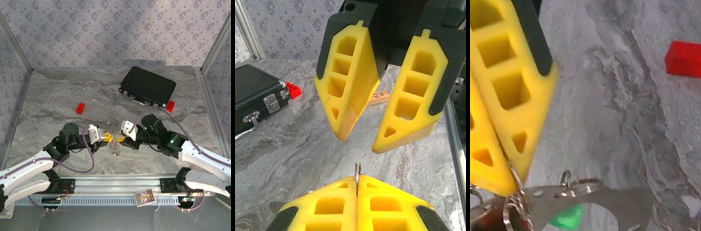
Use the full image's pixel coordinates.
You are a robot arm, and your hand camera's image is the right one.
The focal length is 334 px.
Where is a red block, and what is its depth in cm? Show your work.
Location: (694, 60)
Endpoints: (693, 76), (697, 43)
Size in the image = √((697 − 693)² + (76 − 43)²) = 33 px
Actual size ≈ 4.0 cm
Distance from the camera = focal length × actual size / size in the image = 334 × 4.0 / 33 = 40.5 cm
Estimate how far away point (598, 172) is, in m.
0.326
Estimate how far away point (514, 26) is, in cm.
10.1
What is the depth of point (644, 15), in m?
0.475
